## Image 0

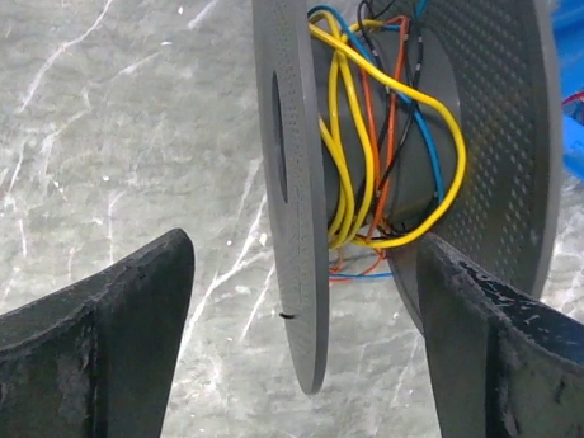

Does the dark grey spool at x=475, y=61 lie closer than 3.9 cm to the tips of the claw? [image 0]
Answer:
no
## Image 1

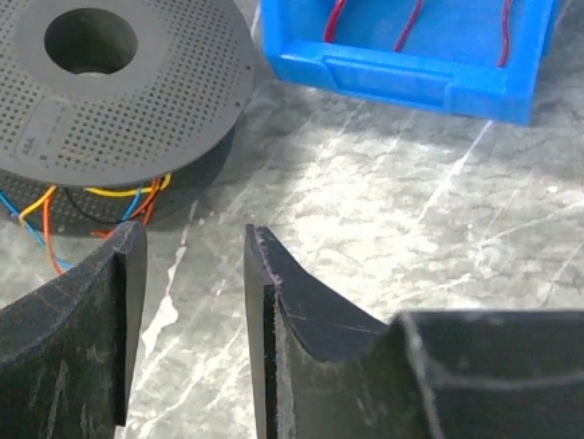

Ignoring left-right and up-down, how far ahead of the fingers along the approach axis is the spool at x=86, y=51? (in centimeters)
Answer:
about 21.9 cm
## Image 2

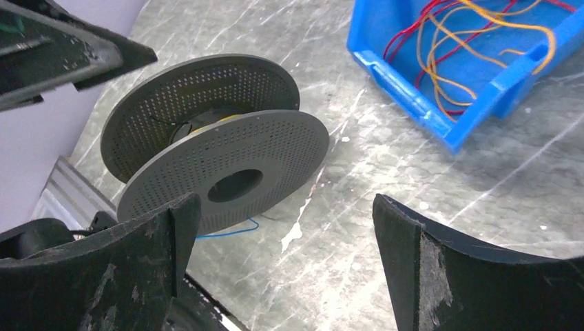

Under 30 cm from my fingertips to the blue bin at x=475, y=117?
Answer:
yes
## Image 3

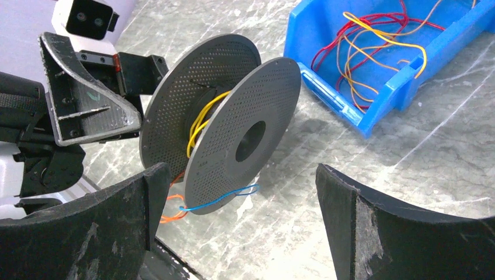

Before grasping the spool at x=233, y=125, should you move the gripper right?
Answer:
no
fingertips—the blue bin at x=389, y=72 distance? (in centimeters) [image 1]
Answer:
about 21.4 cm
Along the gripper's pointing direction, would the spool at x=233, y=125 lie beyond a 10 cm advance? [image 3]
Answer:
no
